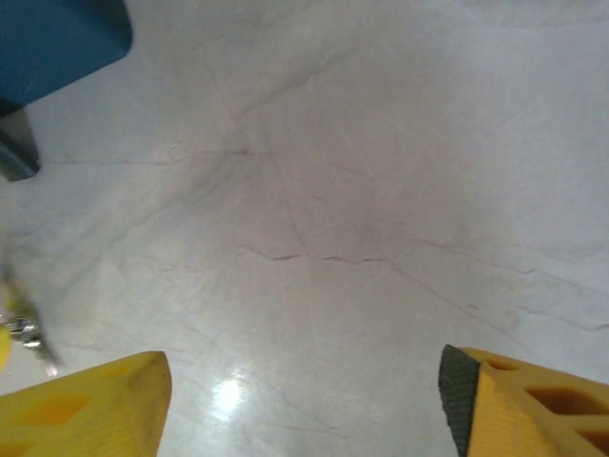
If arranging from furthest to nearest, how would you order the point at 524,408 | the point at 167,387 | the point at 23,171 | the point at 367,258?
the point at 23,171
the point at 367,258
the point at 167,387
the point at 524,408

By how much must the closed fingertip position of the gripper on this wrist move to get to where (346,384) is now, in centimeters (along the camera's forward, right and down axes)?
(8.2, 2.0, 3.7)

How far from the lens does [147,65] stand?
0.617ft

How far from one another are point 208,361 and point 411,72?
0.548 ft

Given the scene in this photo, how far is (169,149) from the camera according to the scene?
7.38 inches

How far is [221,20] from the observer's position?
18.0cm

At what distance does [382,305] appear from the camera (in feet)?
0.559

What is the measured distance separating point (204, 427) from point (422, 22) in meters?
0.219

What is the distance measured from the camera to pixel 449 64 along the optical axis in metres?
0.162

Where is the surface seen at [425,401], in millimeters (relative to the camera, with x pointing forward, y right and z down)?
(168, 57, 78)

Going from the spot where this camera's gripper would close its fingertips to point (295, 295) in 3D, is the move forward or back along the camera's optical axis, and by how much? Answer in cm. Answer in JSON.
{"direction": "forward", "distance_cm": 8.5}

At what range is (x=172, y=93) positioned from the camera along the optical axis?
186mm

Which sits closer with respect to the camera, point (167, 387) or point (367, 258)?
point (167, 387)

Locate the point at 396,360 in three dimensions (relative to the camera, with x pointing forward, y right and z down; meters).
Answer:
(0.170, 0.044, 0.060)

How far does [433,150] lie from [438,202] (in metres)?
0.023

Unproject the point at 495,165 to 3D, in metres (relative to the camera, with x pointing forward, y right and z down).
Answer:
(0.160, 0.084, -0.028)

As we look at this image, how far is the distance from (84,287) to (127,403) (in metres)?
0.151

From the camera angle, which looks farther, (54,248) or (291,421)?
(54,248)

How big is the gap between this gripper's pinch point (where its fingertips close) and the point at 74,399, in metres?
0.050

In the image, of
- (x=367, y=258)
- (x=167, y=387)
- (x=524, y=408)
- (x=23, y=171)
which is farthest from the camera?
(x=23, y=171)

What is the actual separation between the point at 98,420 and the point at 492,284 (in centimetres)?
15.4

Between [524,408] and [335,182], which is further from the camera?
[335,182]

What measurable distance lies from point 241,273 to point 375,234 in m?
0.067

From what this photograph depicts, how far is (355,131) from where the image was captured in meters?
0.170

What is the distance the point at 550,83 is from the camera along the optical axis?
0.507 ft

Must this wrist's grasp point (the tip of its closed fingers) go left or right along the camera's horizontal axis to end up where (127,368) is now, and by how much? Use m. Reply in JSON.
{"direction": "left", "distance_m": 0.039}

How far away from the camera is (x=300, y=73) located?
0.570 ft
